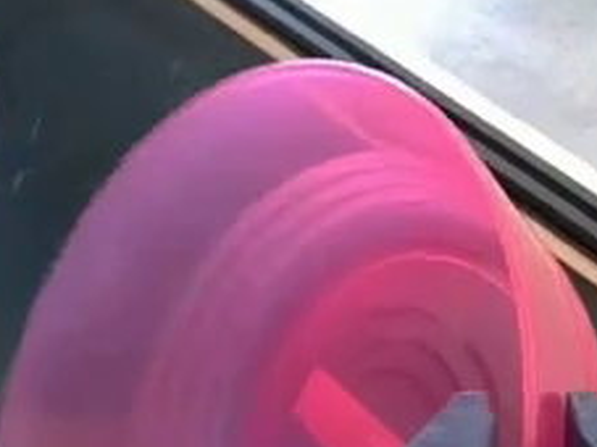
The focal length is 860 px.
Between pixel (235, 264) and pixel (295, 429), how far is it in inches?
About 1.3 inches

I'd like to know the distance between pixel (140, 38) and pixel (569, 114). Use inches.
About 44.5 inches

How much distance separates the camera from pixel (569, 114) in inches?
About 56.6 inches

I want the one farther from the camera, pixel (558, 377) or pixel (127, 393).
Pixel (127, 393)

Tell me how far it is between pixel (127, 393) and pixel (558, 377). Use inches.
About 3.6 inches

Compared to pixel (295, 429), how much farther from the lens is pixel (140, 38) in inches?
About 11.4 inches

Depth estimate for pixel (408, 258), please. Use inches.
About 5.8 inches

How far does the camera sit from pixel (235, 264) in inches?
About 6.4 inches

